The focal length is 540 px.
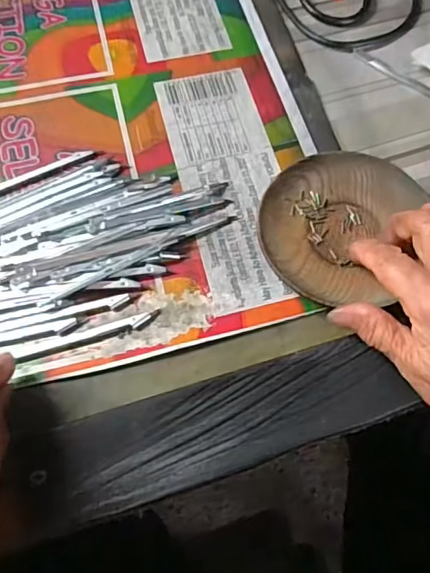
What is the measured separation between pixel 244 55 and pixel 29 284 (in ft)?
0.818

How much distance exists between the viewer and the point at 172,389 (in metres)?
0.309

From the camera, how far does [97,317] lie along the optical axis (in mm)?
330

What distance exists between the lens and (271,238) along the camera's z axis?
33.8cm

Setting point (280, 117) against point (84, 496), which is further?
point (280, 117)

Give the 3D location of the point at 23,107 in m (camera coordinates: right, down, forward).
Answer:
(-0.143, -0.135, 0.407)

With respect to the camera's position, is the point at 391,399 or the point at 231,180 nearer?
the point at 391,399

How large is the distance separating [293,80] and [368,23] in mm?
103

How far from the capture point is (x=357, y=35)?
1.444 ft

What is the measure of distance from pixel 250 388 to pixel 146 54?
0.941ft

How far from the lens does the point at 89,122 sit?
40.1 centimetres

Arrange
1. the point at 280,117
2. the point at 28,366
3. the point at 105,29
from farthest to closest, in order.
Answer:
the point at 105,29, the point at 280,117, the point at 28,366

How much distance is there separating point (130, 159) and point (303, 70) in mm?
161

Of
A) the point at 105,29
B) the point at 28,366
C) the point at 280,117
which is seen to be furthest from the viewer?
the point at 105,29

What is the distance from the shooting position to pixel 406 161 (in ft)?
1.265

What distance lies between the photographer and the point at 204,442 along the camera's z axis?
0.291 m

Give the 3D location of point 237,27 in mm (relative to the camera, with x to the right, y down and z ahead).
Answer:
(19, -221, 443)

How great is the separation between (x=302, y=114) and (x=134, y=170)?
134 mm

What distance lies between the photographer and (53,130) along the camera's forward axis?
39.9 cm

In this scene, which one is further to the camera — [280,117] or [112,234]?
[280,117]

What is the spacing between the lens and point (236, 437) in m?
0.291

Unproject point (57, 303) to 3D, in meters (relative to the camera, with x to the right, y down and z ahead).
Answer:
(-0.093, 0.009, 0.332)

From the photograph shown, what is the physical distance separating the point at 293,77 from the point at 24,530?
0.352 m
